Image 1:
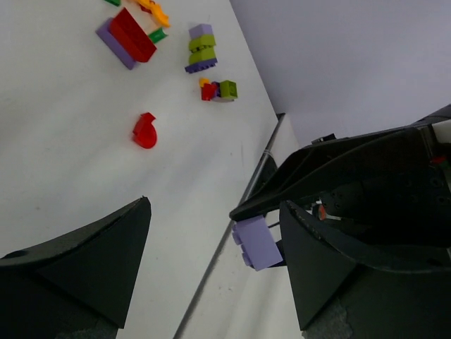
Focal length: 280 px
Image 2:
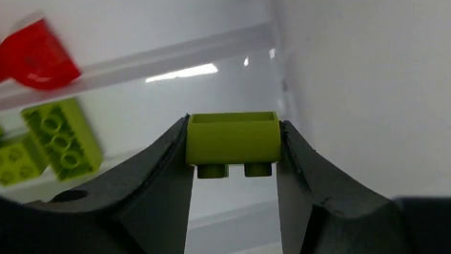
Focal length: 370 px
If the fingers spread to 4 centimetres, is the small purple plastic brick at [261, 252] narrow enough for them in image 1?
yes
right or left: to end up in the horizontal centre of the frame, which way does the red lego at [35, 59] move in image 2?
right
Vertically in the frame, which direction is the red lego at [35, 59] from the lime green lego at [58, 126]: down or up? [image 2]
up
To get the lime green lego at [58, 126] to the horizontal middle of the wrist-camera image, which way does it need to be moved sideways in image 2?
right
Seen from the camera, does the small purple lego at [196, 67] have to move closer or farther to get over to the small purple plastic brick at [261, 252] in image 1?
closer
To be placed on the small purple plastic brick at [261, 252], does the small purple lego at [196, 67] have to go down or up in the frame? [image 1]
down
